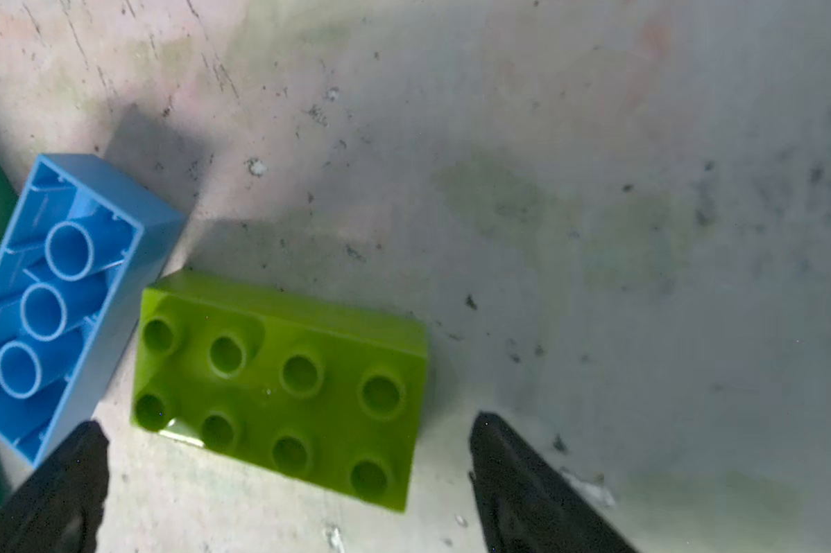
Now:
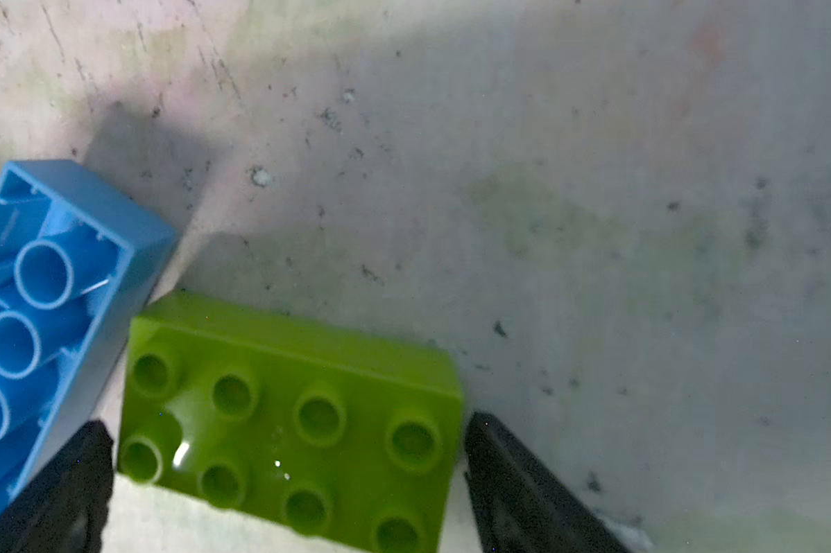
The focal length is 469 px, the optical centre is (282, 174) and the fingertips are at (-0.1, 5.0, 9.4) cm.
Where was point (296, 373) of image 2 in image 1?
[280, 335]
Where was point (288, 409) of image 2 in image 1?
[274, 366]
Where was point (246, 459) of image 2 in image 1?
[239, 410]
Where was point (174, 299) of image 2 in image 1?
[181, 275]
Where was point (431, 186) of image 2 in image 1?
[407, 173]
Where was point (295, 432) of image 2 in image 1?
[279, 386]
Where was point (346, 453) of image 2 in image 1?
[324, 404]
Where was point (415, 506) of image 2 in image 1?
[384, 452]
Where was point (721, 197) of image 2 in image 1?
[671, 179]
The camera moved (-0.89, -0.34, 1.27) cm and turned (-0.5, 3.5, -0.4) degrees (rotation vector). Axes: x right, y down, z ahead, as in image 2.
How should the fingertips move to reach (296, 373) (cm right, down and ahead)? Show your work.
Same point in image 1: (280, 335)
Lens distortion: small
Corrected for the turn = (280, 335) rotated by (0.5, -3.5, 0.4) degrees = (250, 331)
Parallax in x = 250 - 296 = -46 px
Pixels from centre = 250 - 282 = -32 px
Depth = (focal length * move right - pixels from centre * move ahead) / parallax = (469 * (-0.89) - (-32) * 1.27) / (-46) = (-417.41 - (-40.64)) / (-46) = -376.77 / (-46) = 8.2 cm
Right of the camera ~ 0.2 cm
Down from the camera ~ 3.2 cm
From the fingertips = (right, down, depth) - fingertips = (0.2, 3.2, 8.2) - (-0.1, 5.0, 9.4) = (0.3, -1.8, -1.2) cm
If I closed now, would that point be between the fingertips? no
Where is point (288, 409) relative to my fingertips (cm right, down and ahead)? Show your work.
Same point in image 1: (274, 366)
Lens distortion: small
Corrected for the turn = (274, 366) rotated by (0.5, -3.5, 0.4) degrees = (244, 362)
Parallax in y = 362 - 409 = -47 px
Pixels from centre = 362 - 174 = 188 px
Depth = (focal length * move down - pixels from centre * move ahead) / parallax = (469 * (-0.34) - 188 * 1.27) / (-47) = (-159.46 - 238.76) / (-47) = -398.22 / (-47) = 8.5 cm
Right of the camera ~ 0.1 cm
Down from the camera ~ 4.0 cm
From the fingertips = (right, down, depth) - fingertips = (0.1, 4.0, 8.5) - (-0.1, 5.0, 9.4) = (0.2, -1.0, -0.9) cm
If I closed now, would that point be between the fingertips? maybe
